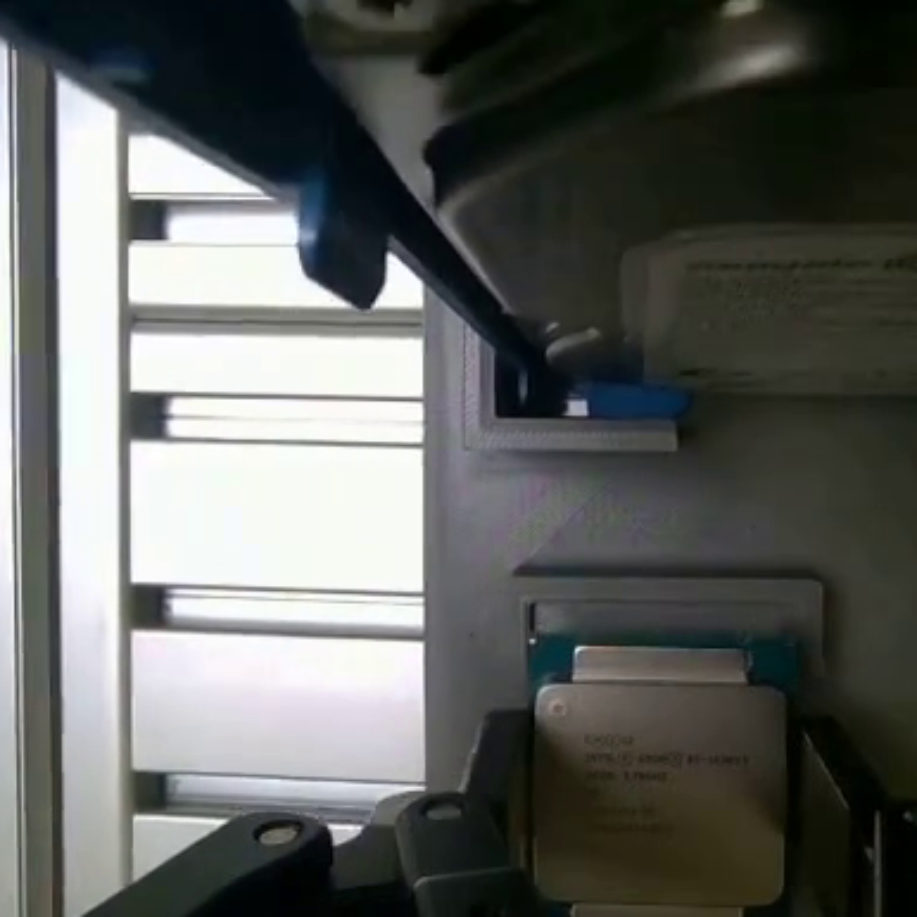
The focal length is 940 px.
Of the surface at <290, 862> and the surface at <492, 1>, the surface at <492, 1> is higher.
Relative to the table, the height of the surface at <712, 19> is 14.6 cm.
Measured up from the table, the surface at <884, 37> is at 14.7 cm.
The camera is 18.3 cm above the table.
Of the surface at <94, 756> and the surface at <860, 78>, the surface at <860, 78> is higher.
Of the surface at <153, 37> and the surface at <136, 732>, the surface at <136, 732> is lower.
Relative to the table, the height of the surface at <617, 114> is 14.2 cm.
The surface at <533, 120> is 14.0 cm above the table.
